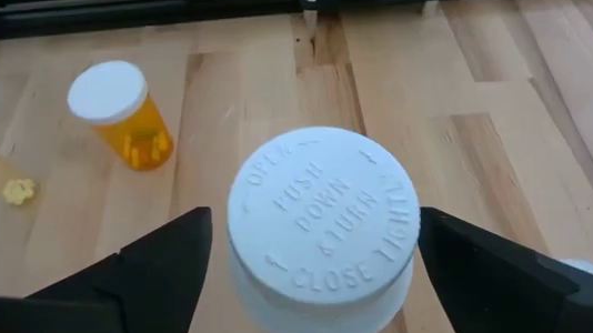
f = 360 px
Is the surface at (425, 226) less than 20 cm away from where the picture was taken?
Yes
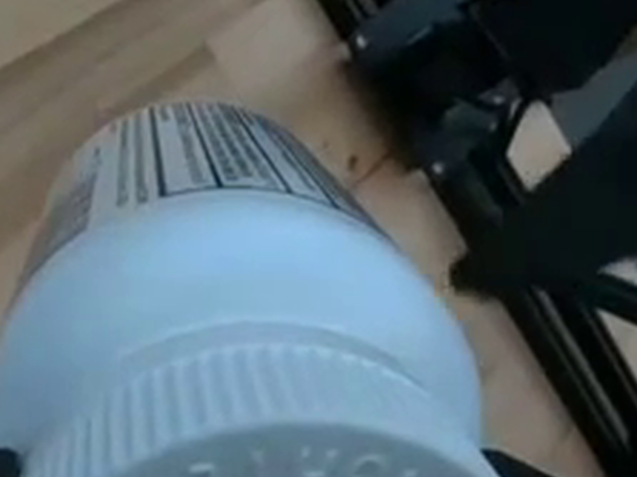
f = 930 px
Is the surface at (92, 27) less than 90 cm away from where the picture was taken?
Yes
